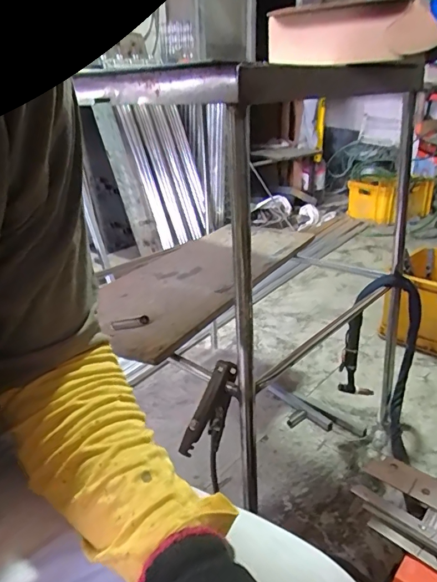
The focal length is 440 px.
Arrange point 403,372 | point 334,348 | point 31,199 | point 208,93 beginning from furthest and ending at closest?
point 334,348 → point 403,372 → point 208,93 → point 31,199

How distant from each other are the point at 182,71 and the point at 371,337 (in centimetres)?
135.3

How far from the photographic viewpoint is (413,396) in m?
1.34

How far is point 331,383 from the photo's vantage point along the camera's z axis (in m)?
1.40

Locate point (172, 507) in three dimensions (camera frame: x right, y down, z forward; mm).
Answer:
(-28, 132, 266)

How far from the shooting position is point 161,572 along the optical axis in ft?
0.76

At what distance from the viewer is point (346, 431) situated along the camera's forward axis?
1197 millimetres

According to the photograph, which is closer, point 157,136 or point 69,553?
point 69,553

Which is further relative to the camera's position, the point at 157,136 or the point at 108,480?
the point at 157,136

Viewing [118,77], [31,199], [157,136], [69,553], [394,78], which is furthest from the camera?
[157,136]

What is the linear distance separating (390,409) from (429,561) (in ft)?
2.52

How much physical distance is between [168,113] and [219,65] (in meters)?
2.37

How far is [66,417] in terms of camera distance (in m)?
0.32

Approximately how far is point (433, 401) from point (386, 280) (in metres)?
0.57

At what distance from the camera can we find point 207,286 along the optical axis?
999 millimetres

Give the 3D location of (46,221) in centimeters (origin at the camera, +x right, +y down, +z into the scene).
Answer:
(-10.8, -4.3, 27.9)

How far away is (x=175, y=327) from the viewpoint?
2.681ft

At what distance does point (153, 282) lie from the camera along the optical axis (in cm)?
102.1

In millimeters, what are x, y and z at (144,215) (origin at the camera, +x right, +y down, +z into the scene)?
(-442, -446, 2649)

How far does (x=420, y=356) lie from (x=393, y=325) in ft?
1.49

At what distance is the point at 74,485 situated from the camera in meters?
0.29

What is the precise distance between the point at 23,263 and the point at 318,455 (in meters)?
1.03

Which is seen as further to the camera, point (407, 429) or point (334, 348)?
point (334, 348)
